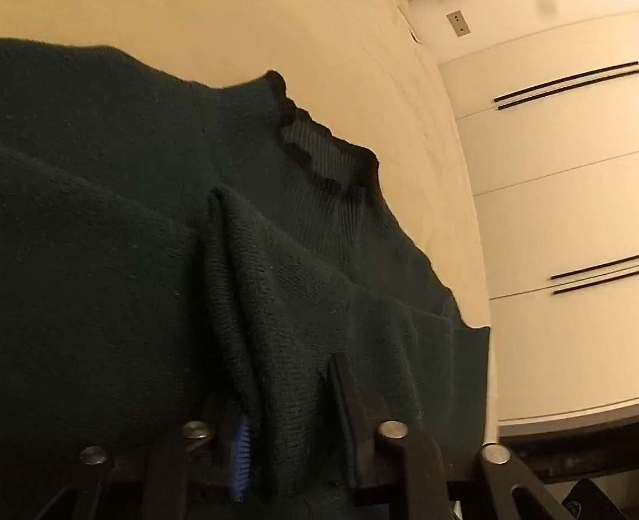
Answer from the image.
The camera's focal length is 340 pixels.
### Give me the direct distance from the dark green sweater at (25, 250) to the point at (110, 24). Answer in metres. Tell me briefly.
roughly 0.119 meters

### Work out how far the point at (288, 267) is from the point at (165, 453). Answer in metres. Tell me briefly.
Just about 0.092 meters.

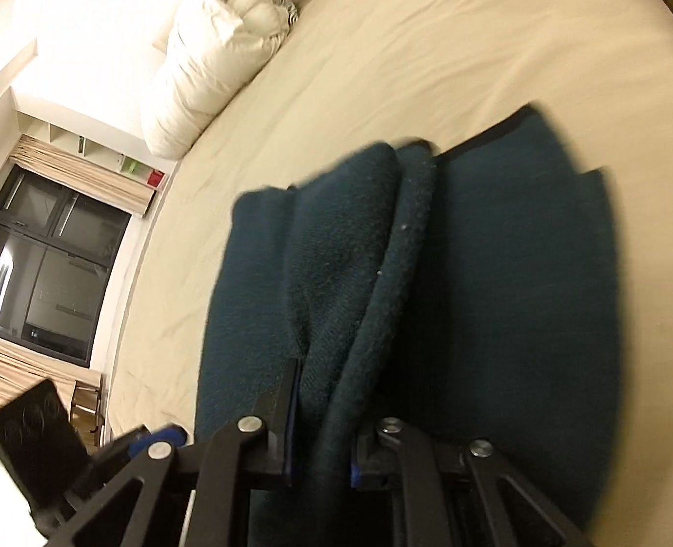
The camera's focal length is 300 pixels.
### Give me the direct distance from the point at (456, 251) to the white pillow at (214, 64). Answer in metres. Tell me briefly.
roughly 1.070 meters

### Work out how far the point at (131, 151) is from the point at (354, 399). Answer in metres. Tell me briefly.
Just about 2.595 meters.

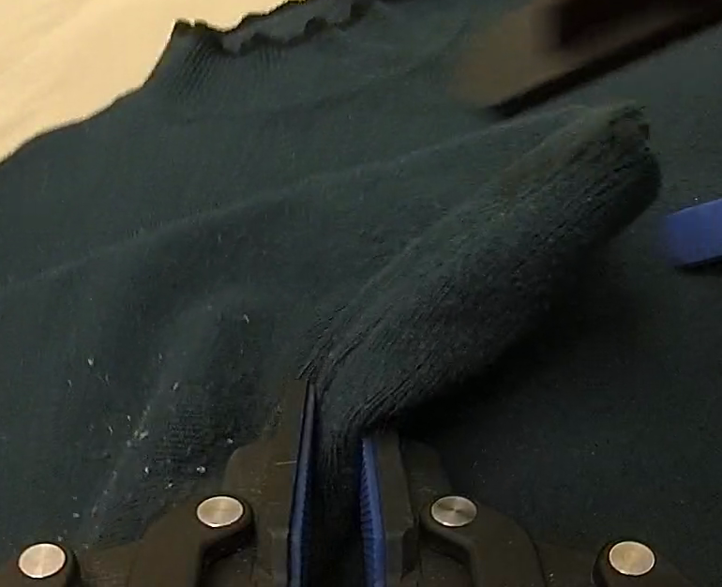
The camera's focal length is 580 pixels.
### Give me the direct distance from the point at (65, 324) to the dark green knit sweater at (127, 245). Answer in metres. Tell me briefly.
roughly 0.030 meters

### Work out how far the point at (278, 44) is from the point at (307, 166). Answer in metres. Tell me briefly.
Just about 0.096 meters.

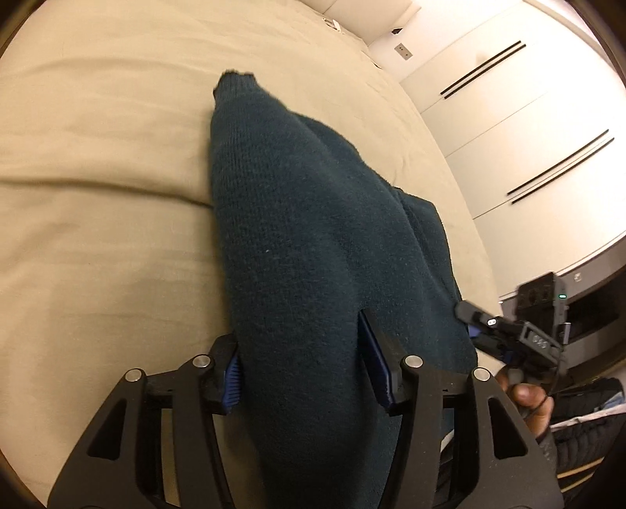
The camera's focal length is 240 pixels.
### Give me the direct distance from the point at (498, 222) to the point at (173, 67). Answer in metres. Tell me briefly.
roughly 1.902 meters

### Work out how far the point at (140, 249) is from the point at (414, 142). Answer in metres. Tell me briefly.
Just about 0.830 meters.

